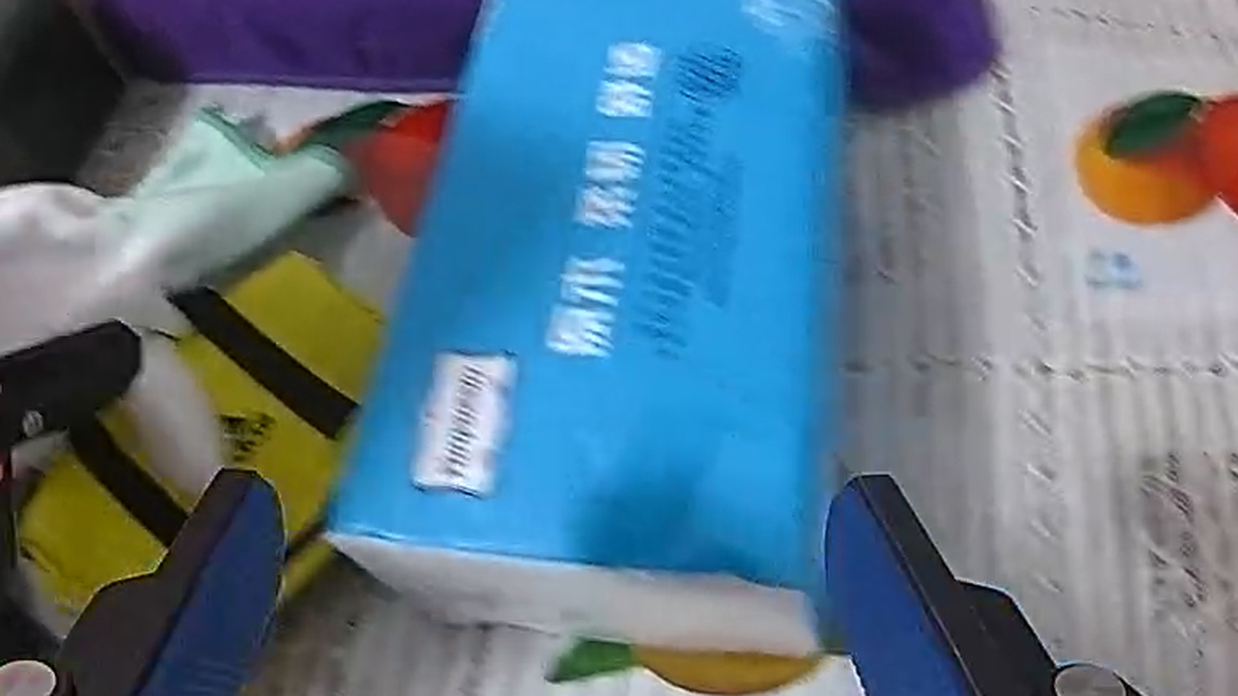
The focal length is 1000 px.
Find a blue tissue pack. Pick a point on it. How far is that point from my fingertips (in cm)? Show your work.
Where the fingertips would meet: pixel (563, 505), depth ≈ 12.9 cm
Blue tissue pack: pixel (601, 414), depth ≈ 17.2 cm
Forward = object depth - fingertip depth = 17.2 - 12.9 = 4.3 cm
Right of the fingertips ≈ 0.7 cm
Down from the fingertips ≈ -0.5 cm
Distance = √(forward² + right² + down²) = √(4.3² + 0.7² + (-0.5)²) = 4.4 cm
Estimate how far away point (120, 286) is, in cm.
23.9
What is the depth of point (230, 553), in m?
0.099
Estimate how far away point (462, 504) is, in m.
0.169
